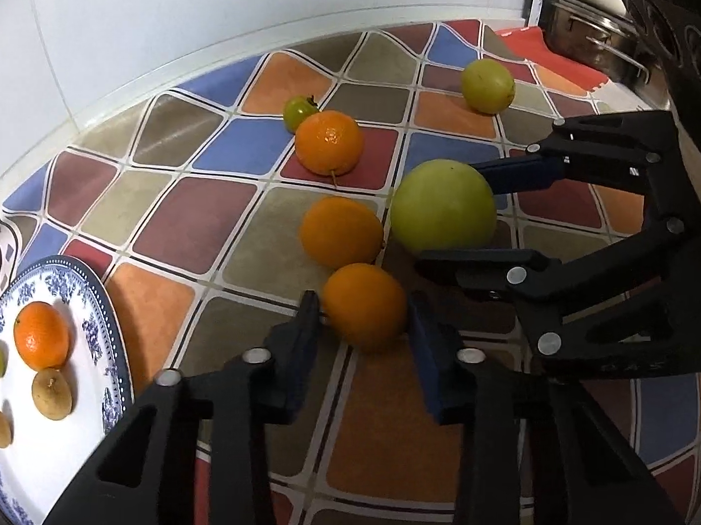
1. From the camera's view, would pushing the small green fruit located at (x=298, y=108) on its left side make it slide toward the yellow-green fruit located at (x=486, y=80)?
yes
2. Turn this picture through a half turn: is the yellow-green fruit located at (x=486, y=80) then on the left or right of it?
left
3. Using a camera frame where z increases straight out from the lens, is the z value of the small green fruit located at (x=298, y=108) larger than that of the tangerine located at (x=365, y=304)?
yes
